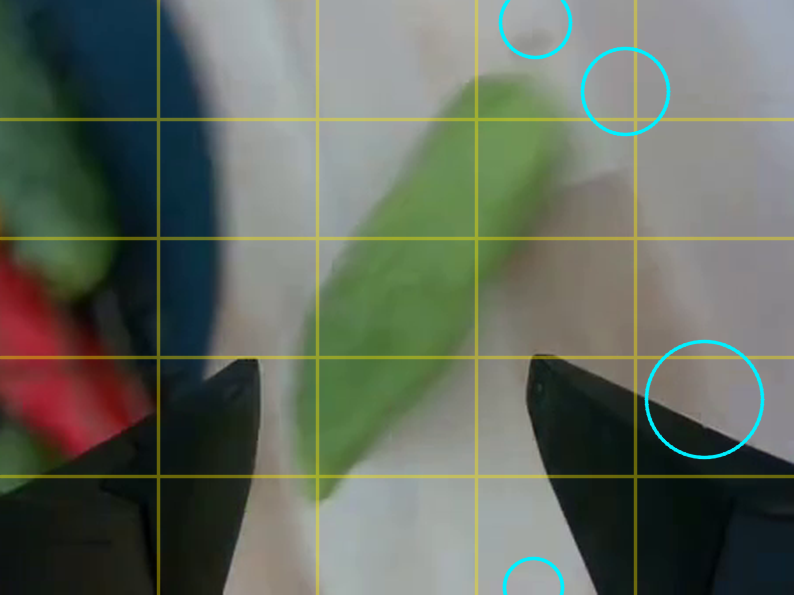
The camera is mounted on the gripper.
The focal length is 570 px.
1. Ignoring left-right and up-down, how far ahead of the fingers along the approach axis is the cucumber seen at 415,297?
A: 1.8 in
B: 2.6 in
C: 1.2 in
A: 1.8 in
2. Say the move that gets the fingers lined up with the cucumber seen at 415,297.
Right 0.4 in / up 0.0 in
